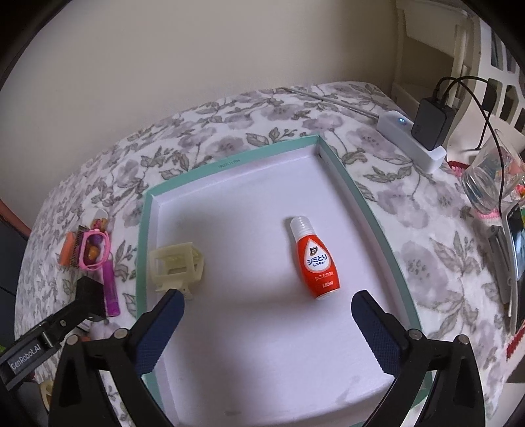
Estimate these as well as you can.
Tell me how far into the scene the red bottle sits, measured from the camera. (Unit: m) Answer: 0.154 m
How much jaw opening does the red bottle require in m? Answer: 0.025 m
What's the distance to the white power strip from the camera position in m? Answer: 0.221 m
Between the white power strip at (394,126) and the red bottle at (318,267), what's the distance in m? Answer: 0.242 m
